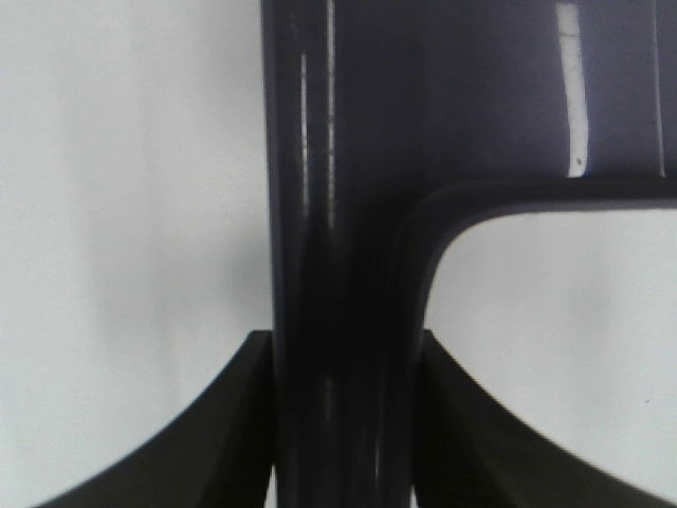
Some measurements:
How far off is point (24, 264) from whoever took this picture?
167 mm
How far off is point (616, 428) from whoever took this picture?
199 mm
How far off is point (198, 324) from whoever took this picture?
177 mm
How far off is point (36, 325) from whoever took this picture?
171 mm
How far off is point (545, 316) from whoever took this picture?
189 mm
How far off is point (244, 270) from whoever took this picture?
175 mm
